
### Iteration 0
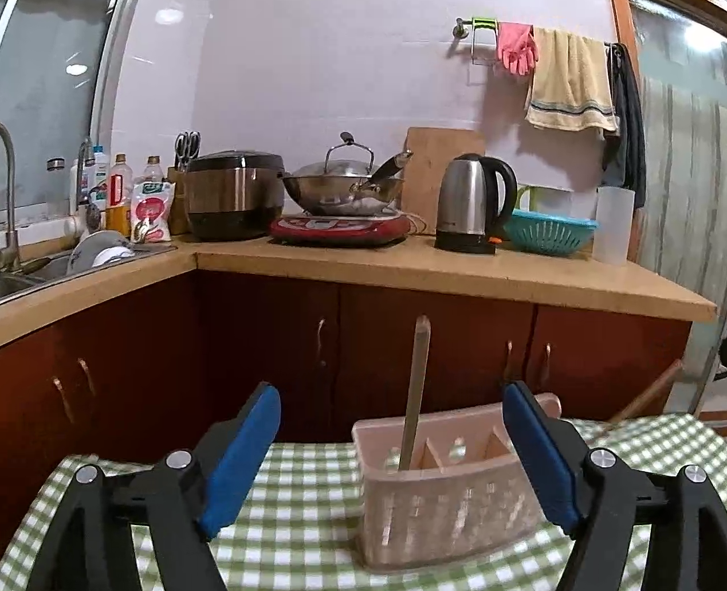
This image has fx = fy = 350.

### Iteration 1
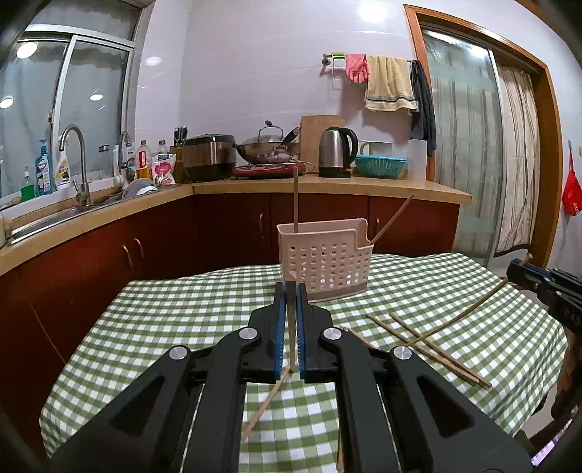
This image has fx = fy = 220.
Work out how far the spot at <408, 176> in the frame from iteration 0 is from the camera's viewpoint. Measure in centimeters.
107.0
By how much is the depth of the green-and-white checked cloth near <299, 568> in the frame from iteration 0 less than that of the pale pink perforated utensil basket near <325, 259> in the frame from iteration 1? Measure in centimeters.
15.0

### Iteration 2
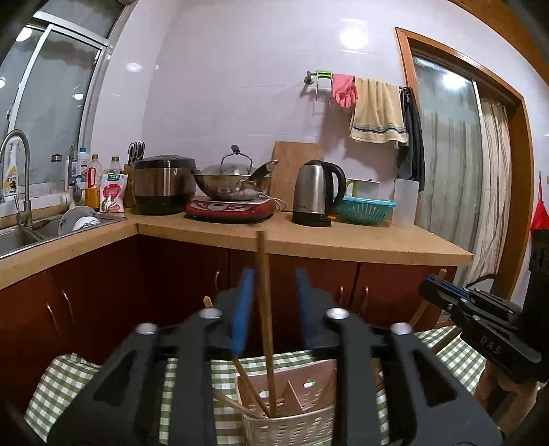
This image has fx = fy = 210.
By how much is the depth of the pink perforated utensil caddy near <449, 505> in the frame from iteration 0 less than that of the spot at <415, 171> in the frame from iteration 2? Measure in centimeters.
63.9

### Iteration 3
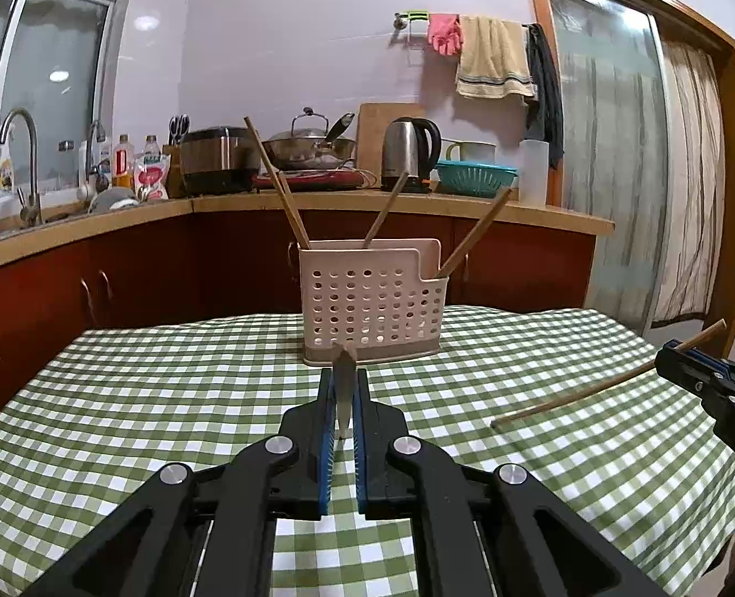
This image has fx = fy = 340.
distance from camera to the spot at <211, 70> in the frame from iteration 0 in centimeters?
120.5
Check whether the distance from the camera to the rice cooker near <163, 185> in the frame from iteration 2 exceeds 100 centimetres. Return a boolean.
false
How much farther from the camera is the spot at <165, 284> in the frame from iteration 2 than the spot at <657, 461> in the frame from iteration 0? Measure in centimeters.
31.8
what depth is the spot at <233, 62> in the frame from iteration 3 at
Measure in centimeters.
120.4
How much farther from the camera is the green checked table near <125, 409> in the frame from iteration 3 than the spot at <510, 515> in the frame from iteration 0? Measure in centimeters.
4.4
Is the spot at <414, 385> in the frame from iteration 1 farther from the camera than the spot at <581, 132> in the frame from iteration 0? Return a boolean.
false
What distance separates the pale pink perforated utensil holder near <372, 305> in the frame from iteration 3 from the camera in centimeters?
39.8
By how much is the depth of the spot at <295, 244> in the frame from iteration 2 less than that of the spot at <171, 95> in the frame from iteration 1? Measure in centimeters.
71.0
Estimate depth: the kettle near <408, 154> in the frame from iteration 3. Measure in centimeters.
90.1
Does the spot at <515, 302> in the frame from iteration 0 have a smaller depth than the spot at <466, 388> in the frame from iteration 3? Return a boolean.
false
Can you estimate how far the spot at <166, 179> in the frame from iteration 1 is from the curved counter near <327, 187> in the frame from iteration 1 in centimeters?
82.5
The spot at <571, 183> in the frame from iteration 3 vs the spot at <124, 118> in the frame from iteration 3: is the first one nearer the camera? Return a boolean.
false
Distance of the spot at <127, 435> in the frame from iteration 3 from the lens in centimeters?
25.0
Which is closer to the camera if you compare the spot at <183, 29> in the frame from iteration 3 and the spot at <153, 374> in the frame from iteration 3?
spot at <153, 374> in the frame from iteration 3
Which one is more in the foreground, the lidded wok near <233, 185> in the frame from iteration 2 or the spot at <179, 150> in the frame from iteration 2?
lidded wok near <233, 185> in the frame from iteration 2
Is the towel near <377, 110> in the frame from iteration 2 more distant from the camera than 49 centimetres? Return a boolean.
true
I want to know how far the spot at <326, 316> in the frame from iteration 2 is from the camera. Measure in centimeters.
7.9
